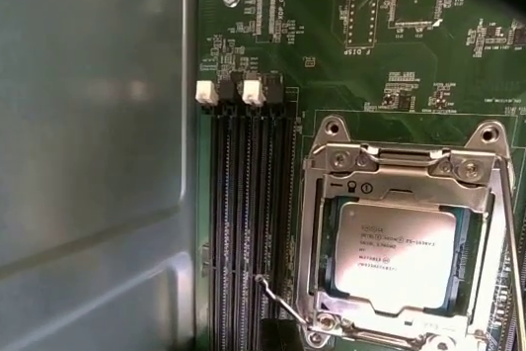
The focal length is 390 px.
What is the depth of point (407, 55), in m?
0.14
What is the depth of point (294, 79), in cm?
15.9
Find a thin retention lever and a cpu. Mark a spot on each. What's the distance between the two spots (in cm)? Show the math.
Thin retention lever: at (518, 289), depth ~ 14.1 cm
Cpu: at (396, 259), depth ~ 15.0 cm
Offset in the image plane ~ 4.3 cm
Depth offset = 15.0 - 14.1 = 0.9 cm
Distance = sqrt(offset in the image plane**2 + depth offset**2) = sqrt(4.3**2 + 0.9**2) = 4.4 cm
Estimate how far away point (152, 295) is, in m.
0.17
